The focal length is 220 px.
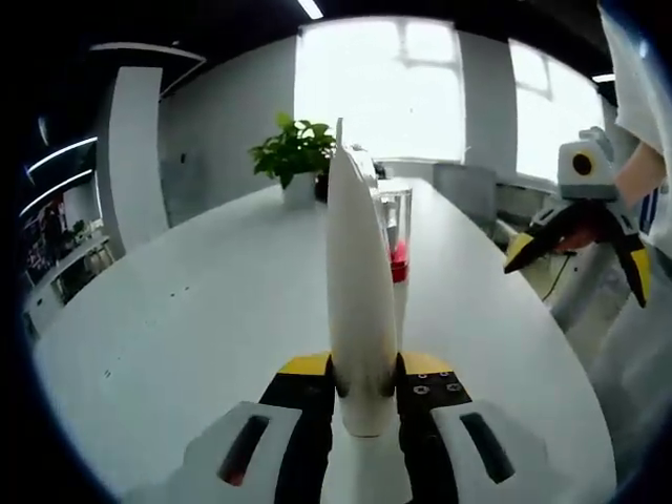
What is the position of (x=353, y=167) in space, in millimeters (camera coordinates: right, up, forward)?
(-2, 31, 71)

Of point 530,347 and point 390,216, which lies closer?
point 390,216

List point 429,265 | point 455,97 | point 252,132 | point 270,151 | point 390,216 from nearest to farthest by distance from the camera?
1. point 390,216
2. point 429,265
3. point 270,151
4. point 455,97
5. point 252,132

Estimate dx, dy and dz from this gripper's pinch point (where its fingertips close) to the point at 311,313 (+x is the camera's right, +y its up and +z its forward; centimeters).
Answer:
(-5.7, -1.9, 14.8)

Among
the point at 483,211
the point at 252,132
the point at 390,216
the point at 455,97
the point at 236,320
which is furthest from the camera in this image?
the point at 252,132

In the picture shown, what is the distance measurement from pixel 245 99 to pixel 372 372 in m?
2.772

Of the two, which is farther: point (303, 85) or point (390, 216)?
point (303, 85)

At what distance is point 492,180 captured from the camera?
1136mm

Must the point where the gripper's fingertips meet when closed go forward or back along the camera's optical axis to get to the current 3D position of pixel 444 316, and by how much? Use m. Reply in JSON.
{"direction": "forward", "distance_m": 0.133}

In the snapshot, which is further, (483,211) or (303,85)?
(303,85)

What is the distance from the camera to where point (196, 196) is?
7.335 ft

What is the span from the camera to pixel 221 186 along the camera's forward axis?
7.230 ft

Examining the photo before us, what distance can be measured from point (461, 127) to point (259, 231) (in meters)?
2.094

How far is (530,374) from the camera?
15.6 cm

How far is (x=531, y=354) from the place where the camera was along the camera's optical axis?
17.9 cm

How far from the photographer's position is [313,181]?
0.822 m

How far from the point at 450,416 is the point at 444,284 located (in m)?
0.288

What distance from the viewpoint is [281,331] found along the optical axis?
242mm

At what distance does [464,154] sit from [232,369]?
7.461 feet

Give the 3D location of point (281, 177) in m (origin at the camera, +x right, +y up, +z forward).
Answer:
(-0.265, 0.282, 0.708)

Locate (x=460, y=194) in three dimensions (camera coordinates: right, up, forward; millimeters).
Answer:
(629, 393, 1224)

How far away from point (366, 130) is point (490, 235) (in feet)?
4.909

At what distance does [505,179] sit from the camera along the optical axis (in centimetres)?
178.9

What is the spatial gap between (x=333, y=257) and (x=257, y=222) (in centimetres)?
67.8

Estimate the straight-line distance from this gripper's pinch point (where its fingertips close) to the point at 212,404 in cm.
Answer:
16.1

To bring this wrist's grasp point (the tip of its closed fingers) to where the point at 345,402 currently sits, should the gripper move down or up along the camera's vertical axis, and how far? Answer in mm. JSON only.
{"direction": "down", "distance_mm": 21}

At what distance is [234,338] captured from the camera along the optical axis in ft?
0.735
